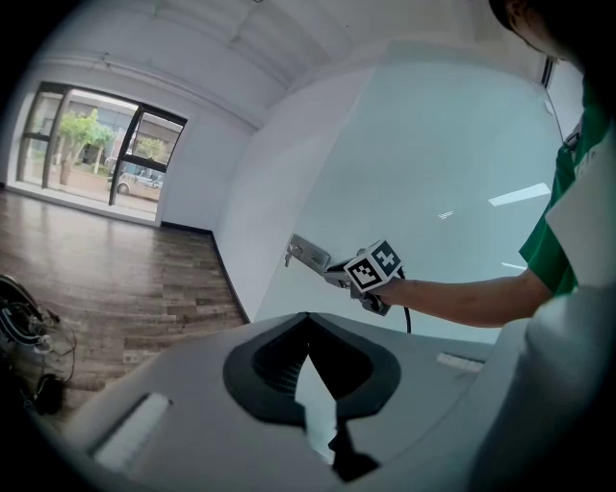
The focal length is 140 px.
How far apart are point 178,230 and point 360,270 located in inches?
117.12

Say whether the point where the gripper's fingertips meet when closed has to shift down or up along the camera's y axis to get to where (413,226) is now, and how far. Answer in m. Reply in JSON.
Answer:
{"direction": "up", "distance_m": 0.105}

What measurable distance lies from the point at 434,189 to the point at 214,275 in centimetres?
207.2

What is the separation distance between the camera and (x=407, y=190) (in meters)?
0.419

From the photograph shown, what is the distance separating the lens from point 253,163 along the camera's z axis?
1.636m

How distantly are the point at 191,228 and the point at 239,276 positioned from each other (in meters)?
1.756

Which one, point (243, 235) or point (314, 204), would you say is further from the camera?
point (243, 235)

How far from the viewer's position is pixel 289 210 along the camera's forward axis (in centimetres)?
93.9

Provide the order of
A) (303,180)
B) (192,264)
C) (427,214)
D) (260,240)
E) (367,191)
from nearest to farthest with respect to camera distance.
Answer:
(427,214), (367,191), (303,180), (260,240), (192,264)

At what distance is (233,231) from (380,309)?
173.8 cm

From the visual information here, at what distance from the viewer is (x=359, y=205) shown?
1.769ft

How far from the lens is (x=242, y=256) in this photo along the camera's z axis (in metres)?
1.338

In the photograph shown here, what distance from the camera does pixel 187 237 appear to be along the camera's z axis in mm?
1989

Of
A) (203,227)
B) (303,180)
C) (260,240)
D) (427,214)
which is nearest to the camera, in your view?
(427,214)

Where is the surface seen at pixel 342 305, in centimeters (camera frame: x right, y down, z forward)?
(12.4, 23.1, 50.2)

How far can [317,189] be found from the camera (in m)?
0.732

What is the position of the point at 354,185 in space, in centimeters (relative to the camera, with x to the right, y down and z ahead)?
(19.3, -23.7, 56.6)

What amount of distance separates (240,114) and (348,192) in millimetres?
2436

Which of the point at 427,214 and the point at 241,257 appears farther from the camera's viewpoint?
the point at 241,257

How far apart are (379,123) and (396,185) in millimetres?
356

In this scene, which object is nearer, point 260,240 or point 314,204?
point 314,204

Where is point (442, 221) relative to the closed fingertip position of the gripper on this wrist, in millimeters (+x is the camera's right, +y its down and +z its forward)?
(386, -116, 225)

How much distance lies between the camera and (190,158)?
1708mm

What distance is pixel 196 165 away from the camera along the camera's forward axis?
182.3cm

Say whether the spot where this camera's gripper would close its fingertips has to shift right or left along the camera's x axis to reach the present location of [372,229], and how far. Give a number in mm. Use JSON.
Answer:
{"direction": "right", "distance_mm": 221}

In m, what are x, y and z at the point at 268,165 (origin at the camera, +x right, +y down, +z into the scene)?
(-0.399, -0.766, 1.314)

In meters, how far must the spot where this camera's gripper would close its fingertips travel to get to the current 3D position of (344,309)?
0.445
